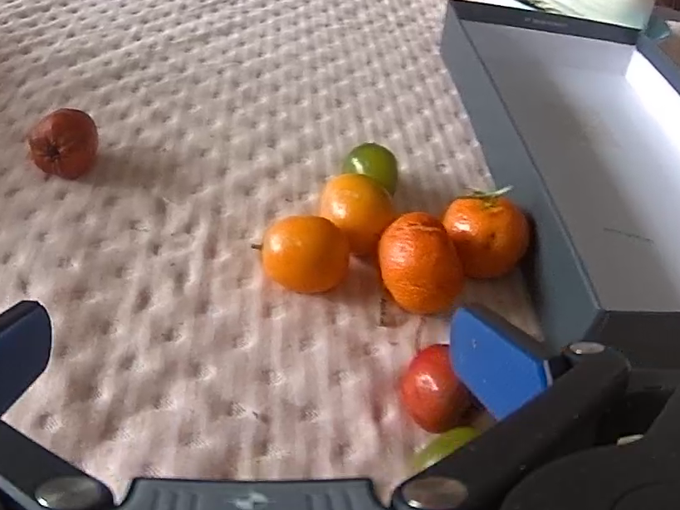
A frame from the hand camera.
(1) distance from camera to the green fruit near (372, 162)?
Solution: around 28.5 centimeters
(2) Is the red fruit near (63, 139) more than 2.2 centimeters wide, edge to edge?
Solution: yes
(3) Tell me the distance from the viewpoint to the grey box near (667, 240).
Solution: around 27.4 centimeters
